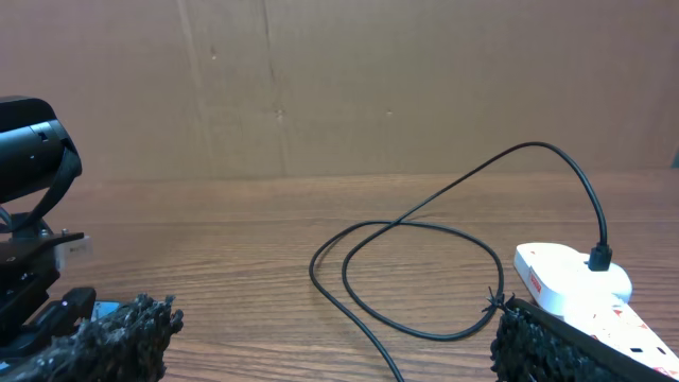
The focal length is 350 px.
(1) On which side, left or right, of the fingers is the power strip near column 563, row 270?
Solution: Right
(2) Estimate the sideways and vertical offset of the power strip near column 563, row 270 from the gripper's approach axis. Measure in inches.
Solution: Right 8.2 in, down 5.0 in
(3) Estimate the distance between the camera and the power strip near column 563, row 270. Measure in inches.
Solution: Approximately 12.4 in
